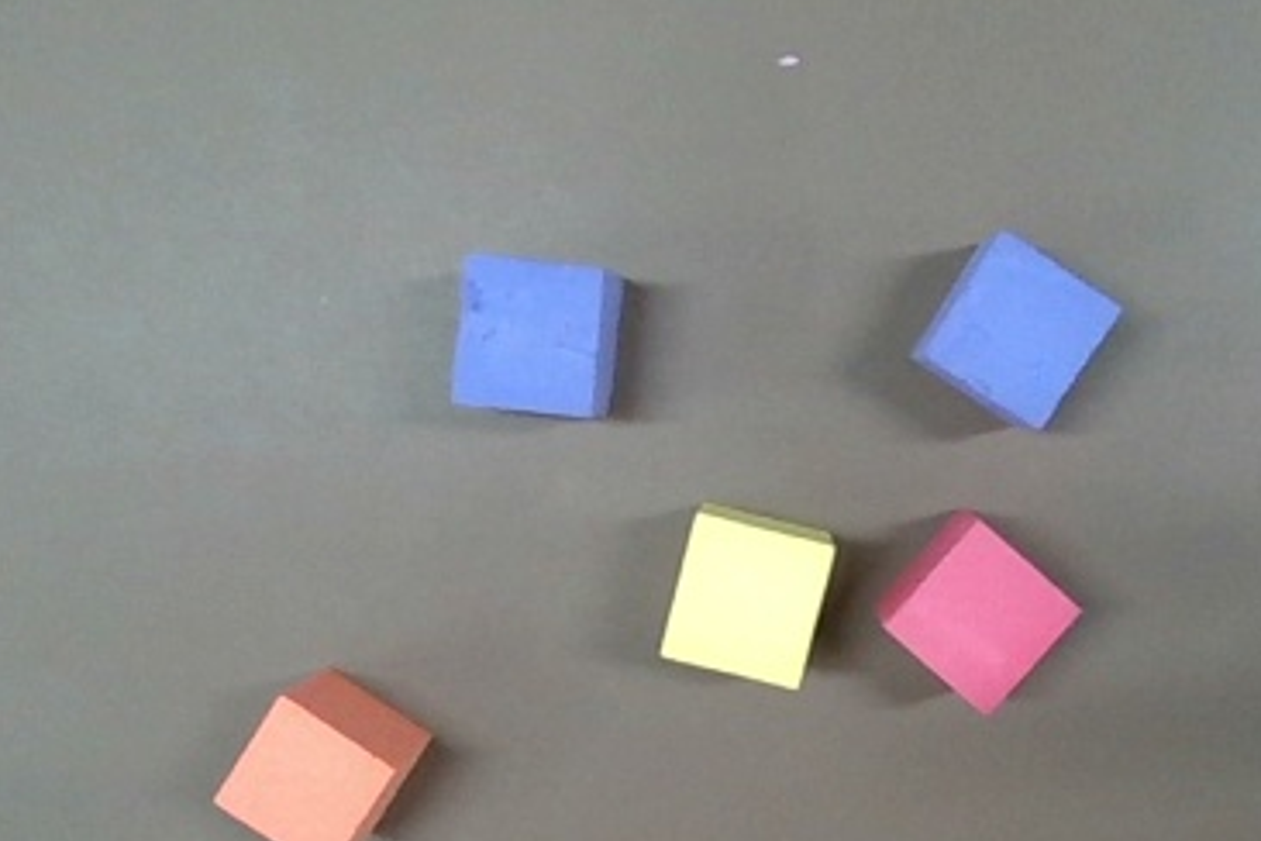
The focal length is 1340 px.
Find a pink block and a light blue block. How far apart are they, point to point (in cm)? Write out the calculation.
Pink block: pixel (973, 608), depth: about 56.1 cm
Light blue block: pixel (1018, 329), depth: about 54.4 cm
Gap across the image: about 11.5 cm
Depth gap = 56.1 - 54.4 = 1.7 cm
Straight-line distance = sqrt(gap across the image^2 + depth gap^2) = sqrt(11.5^2 + 1.7^2) = 11.6 cm
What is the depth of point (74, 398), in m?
0.617
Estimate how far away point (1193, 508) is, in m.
0.611
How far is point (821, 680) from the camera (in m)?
0.627
